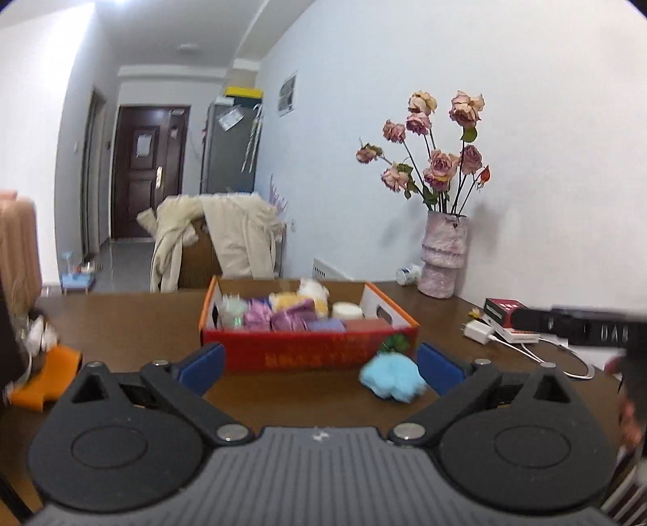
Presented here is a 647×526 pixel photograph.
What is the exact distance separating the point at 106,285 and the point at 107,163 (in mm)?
2270

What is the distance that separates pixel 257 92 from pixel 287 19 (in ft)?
3.091

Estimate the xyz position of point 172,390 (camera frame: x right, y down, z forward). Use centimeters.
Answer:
(-4.3, 3.5, 7.4)

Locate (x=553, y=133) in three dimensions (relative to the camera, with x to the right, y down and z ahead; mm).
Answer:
(565, -333, 520)

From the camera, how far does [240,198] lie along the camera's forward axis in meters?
1.182

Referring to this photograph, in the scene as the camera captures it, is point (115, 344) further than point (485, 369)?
Yes

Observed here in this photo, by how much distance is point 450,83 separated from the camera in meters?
0.796

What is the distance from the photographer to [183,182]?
13.608 feet

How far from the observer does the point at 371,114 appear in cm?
121.2

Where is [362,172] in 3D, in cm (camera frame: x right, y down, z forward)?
(17.6, -43.6, 130.3)

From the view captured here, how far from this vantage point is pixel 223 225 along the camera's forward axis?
1.145 m

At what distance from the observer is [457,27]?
2.312ft

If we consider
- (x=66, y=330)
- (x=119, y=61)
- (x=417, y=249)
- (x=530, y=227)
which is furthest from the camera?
(x=119, y=61)

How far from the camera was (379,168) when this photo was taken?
1.185m

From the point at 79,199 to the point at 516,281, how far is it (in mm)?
3710

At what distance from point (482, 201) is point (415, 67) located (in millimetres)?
605

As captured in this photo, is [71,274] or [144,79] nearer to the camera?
[71,274]

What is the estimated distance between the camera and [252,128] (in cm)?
280.6

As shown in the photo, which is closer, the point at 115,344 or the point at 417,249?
the point at 115,344

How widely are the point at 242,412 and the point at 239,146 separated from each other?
2.982 metres

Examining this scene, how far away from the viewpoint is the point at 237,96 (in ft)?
8.948

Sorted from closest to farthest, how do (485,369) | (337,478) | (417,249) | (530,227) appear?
(337,478), (485,369), (530,227), (417,249)

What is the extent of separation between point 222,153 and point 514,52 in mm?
2784
